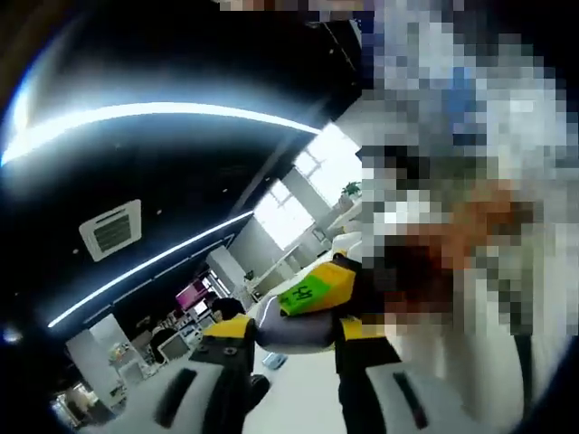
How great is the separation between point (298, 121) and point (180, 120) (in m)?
2.419

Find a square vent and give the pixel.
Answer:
[111,228]

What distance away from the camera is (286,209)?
17.454 ft

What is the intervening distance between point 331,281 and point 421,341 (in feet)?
0.482

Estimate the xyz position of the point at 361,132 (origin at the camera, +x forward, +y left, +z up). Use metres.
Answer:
(3.872, -1.602, 2.300)

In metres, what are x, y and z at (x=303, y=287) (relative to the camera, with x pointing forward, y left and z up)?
(0.111, -0.006, -0.035)

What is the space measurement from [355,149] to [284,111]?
6.730ft

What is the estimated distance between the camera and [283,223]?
548.4 centimetres

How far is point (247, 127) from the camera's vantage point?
8.668 ft

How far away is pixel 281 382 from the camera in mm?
248

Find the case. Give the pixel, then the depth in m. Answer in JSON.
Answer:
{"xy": [298, 330], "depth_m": 0.100}

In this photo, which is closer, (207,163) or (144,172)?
(144,172)

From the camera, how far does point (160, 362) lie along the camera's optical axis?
1591 millimetres

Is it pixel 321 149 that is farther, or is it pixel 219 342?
pixel 321 149

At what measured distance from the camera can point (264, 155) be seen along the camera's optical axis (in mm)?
3752

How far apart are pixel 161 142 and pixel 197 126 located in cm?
50.2

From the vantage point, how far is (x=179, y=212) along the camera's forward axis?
3.036 m

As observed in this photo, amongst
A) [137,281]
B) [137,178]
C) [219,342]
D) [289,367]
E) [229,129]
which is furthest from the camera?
[137,281]

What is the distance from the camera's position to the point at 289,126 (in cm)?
320.5
